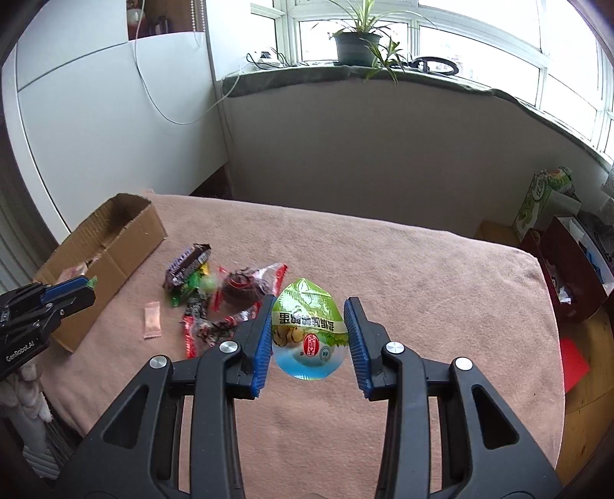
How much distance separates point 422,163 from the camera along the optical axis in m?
0.630

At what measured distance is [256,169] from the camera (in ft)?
2.722

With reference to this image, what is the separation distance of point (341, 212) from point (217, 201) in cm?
53.8

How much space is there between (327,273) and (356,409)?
0.148 m

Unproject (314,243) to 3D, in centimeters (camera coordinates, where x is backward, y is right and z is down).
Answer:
(-29.7, 0.7, 0.1)

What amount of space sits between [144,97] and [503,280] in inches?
31.98

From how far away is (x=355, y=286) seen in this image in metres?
0.246

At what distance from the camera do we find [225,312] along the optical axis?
23.3cm

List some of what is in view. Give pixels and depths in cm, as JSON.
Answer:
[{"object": "pink tablecloth", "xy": [441, 307], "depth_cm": 21.5}, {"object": "green egg-shaped snack pack", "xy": [308, 331], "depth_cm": 9.7}, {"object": "counter", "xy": [403, 269], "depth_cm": 25.7}, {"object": "cardboard box", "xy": [115, 246], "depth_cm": 23.4}]

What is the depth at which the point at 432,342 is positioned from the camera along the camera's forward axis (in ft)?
0.623

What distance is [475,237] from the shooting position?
2.408 ft

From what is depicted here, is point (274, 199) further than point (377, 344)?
Yes

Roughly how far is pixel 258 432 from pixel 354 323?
141 mm

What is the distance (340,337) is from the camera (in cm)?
10.2

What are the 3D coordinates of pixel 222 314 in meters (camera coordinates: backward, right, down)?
(-0.231, -0.091, 0.076)

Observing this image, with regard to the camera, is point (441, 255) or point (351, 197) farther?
point (351, 197)

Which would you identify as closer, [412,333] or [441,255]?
[412,333]

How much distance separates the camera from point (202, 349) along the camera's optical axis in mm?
183
